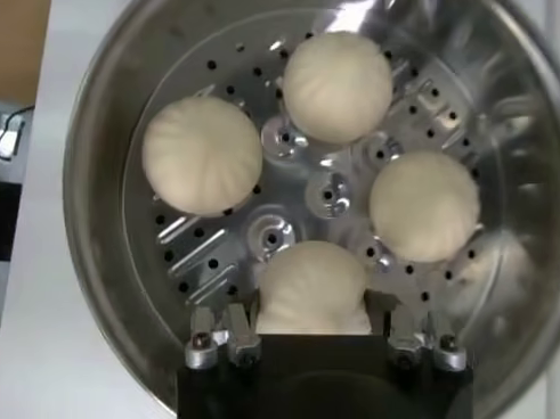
Which of the spot at 183,70 and the spot at 140,44 is at the front, depth-wise? Going with the spot at 140,44.
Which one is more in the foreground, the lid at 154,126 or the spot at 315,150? I can't find the lid in this picture.
how far is it the held baozi at 311,288 to the spot at 402,227 I'd say 0.071m.
